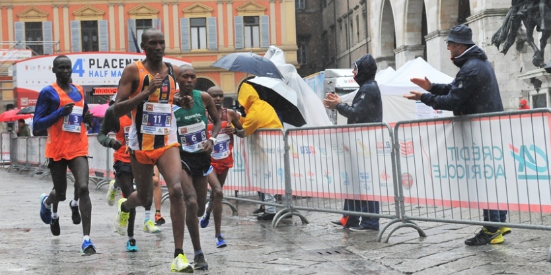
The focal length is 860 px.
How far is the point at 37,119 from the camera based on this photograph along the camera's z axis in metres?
7.94

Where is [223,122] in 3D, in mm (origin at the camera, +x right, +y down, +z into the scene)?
(-621, -182, 10354)

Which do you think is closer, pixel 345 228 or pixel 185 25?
pixel 345 228

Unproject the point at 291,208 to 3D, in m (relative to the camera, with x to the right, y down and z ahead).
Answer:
(0.17, 0.80, 9.73)

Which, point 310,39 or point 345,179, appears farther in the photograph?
point 310,39

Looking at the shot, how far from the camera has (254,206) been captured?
1246 centimetres

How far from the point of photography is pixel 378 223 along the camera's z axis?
889 cm

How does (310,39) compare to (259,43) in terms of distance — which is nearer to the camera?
(259,43)

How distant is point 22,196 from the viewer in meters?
15.2

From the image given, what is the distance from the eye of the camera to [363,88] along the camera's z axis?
901 centimetres

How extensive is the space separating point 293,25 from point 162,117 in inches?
1828

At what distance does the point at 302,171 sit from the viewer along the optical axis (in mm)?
9707

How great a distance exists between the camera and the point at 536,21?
839 inches

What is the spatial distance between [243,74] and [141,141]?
45.8 meters

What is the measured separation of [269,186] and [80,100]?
3.05 m

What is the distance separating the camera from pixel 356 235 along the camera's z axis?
859cm

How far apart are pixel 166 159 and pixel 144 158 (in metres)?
0.23

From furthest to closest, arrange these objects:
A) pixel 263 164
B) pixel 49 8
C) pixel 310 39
pixel 310 39 > pixel 49 8 > pixel 263 164

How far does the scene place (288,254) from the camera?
286 inches

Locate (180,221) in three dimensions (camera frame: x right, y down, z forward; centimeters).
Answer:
(-70, 62, 636)

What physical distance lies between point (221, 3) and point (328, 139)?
44.1 metres

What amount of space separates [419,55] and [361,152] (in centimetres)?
2631

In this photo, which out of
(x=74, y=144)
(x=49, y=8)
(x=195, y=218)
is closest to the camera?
(x=195, y=218)
